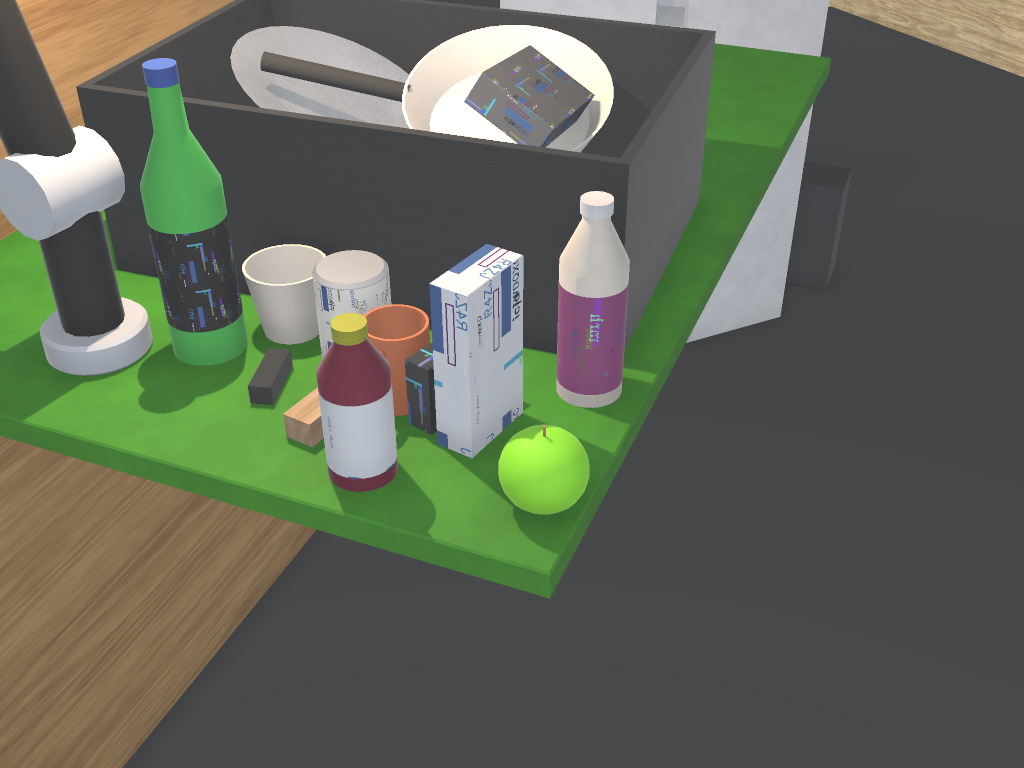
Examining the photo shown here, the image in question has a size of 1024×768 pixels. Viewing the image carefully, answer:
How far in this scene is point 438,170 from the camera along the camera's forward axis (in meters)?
1.111

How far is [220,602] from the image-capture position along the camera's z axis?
6.775 feet

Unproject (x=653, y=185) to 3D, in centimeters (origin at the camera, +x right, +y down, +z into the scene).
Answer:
(14.4, -20.2, 116.6)

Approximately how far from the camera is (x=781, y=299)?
3003 millimetres

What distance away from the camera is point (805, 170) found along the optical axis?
3.073 meters

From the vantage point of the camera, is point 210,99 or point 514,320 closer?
point 514,320

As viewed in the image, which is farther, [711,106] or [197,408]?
[711,106]

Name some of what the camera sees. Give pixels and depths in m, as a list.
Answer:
- box (529, 98): 1.189 m
- bottle (189, 230): 1.081 m

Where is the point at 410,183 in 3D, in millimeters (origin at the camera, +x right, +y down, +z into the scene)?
(-100, -198, 1130)

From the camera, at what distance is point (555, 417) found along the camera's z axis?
1.093 metres

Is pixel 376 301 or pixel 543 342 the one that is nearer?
pixel 376 301

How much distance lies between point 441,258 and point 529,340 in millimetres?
124

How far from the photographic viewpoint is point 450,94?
4.459 ft

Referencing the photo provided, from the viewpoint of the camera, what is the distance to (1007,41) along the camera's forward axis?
14.827ft

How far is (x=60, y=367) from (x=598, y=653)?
4.032 feet

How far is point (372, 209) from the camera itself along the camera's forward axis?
3.813 feet

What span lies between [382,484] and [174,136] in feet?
1.225

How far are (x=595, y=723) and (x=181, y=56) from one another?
49.67 inches
